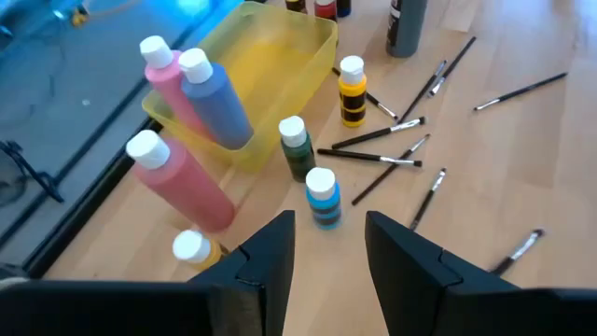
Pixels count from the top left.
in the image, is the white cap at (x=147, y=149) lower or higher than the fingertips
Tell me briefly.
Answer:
The white cap at (x=147, y=149) is higher in the image.
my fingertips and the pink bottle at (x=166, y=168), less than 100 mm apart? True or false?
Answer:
false
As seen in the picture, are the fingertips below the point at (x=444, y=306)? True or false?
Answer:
False.
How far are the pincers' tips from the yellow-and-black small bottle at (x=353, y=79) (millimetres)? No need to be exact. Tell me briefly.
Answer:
Estimated at 276 mm.
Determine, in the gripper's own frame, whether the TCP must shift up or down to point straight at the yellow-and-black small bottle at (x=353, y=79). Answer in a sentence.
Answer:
Move the gripper up.
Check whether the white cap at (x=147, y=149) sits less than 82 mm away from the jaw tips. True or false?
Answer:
false
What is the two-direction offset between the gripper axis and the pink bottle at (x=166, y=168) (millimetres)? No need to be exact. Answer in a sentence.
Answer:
It's 128 mm left and 32 mm down in the gripper's frame.
